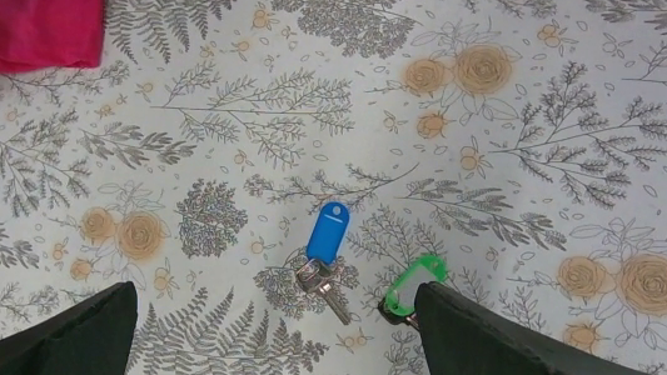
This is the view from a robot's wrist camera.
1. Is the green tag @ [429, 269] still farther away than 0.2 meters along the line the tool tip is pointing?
No.
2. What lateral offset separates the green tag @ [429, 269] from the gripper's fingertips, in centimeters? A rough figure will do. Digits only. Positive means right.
10
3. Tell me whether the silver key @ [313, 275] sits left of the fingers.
No.
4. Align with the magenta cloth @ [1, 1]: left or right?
left
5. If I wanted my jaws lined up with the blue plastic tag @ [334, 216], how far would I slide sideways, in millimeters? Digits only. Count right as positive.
39
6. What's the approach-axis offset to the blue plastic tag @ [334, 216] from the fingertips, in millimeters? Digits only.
150
